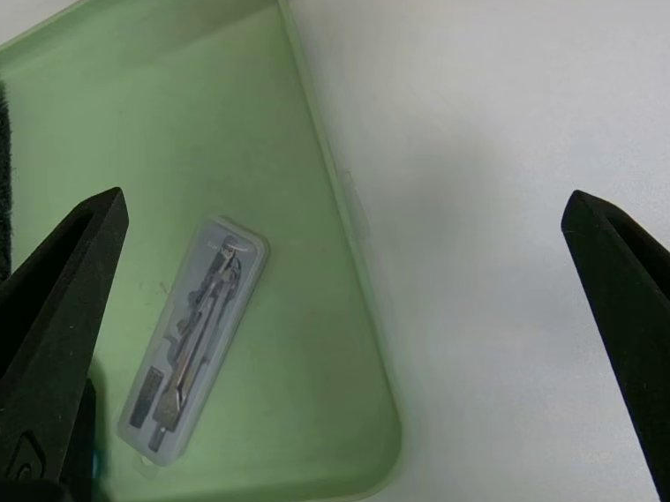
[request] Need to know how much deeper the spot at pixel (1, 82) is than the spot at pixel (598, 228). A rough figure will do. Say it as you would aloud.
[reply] twenty-one centimetres
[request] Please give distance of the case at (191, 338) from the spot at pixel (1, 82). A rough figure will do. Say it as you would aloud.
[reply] nineteen centimetres
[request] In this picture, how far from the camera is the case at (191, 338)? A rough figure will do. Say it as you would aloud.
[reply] twenty-seven centimetres
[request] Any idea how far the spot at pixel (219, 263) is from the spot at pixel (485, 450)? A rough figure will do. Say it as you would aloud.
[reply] fourteen centimetres
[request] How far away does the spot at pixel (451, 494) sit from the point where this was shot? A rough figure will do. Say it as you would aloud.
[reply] twenty-five centimetres
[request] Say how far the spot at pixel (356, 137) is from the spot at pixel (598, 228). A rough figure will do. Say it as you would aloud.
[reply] seventeen centimetres
